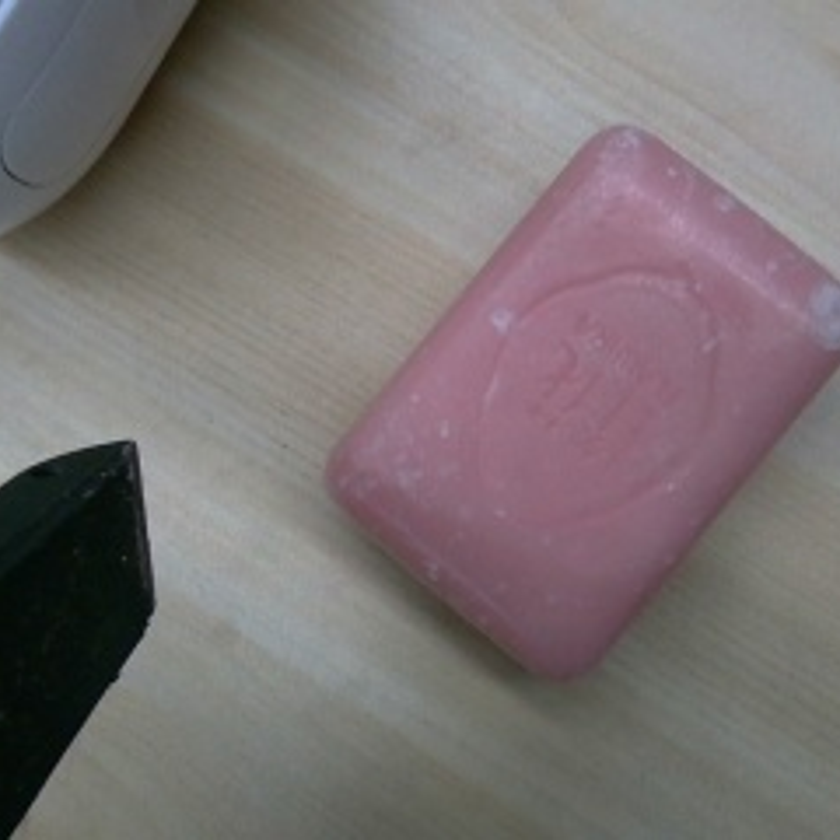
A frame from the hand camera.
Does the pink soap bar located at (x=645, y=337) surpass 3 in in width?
no
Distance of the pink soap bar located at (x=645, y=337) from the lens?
11.3 cm, roughly.
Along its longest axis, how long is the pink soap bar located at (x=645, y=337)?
I'd put the pink soap bar located at (x=645, y=337) at 7.4 cm.
